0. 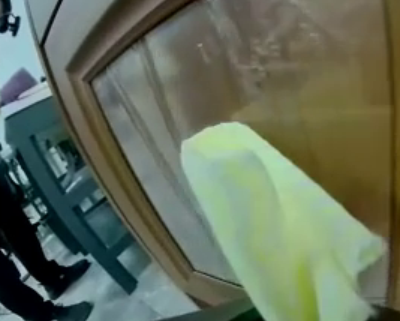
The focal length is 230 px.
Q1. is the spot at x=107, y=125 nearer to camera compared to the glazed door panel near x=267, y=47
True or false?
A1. false

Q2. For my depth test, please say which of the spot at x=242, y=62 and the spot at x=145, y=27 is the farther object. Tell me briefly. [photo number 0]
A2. Probably the spot at x=145, y=27.

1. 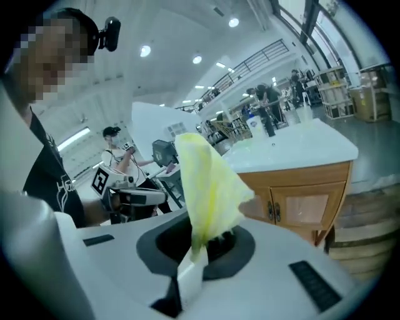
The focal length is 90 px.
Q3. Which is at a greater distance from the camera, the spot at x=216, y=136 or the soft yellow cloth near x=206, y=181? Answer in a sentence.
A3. The spot at x=216, y=136 is further.

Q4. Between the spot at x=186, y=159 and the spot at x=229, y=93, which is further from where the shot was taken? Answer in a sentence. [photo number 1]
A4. The spot at x=229, y=93 lies farther out.

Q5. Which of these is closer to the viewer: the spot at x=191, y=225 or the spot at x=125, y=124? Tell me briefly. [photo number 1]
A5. The spot at x=191, y=225, I think.

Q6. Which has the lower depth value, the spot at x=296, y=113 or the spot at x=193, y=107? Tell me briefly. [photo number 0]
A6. Going with the spot at x=296, y=113.

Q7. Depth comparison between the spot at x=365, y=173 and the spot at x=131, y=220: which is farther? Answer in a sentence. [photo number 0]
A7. The spot at x=131, y=220 is the more distant one.

